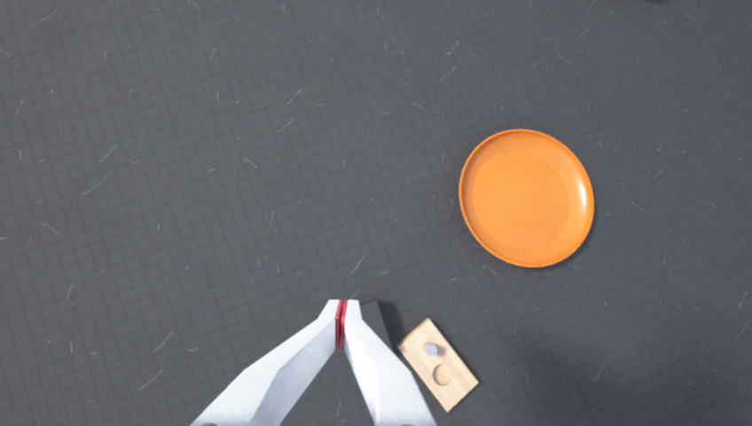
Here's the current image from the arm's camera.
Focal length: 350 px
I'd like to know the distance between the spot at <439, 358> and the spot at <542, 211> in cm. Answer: 17
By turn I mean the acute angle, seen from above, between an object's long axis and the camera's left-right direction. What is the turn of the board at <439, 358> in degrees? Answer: 52
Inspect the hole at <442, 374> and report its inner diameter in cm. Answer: 2
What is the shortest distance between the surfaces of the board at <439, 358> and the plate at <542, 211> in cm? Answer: 8
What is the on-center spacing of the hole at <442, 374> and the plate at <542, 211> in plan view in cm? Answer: 18
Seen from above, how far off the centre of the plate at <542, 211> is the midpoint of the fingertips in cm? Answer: 19
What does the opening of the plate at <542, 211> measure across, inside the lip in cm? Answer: 13
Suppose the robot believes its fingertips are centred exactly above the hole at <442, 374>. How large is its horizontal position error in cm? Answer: 11
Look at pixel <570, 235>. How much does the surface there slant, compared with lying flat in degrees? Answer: 32
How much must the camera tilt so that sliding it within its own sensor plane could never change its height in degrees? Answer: 11
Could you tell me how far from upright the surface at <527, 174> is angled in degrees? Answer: 90
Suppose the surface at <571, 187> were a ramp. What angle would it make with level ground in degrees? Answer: 25
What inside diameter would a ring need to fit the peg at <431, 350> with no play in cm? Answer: 1
